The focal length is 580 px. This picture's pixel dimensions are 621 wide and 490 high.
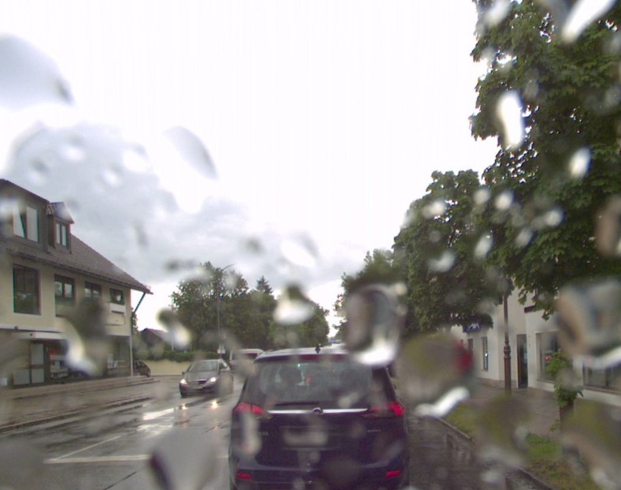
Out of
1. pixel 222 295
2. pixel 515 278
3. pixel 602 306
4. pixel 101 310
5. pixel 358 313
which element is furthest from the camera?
pixel 222 295

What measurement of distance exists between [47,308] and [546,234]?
27452mm

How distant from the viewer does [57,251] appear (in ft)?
104

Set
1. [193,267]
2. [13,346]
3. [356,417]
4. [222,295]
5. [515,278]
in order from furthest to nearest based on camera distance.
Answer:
[222,295]
[193,267]
[13,346]
[515,278]
[356,417]

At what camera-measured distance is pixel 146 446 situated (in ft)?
32.7

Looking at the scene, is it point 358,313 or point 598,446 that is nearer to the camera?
point 598,446

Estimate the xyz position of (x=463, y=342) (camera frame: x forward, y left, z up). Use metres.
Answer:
(33.39, -9.09, -5.75)

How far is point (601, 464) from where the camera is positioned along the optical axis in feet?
21.6

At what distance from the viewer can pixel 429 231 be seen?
14.6m

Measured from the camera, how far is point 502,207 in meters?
7.49

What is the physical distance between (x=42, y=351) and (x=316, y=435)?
26402 mm

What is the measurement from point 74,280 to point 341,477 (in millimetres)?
29975

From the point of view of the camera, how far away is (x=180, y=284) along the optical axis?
58.1 m

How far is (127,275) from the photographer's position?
40142 mm

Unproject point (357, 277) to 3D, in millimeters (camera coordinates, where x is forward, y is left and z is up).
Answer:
(55587, -4531, -3287)

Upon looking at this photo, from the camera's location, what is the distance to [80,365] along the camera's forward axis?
31.7 metres

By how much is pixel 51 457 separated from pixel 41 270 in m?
21.2

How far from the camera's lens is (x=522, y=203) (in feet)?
22.9

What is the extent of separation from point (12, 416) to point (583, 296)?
54.1 ft

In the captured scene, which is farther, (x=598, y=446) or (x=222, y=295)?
(x=222, y=295)

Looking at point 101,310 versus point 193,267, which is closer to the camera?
point 101,310

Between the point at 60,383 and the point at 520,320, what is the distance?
73.6ft

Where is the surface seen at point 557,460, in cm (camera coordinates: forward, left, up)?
(660, -304, -260)
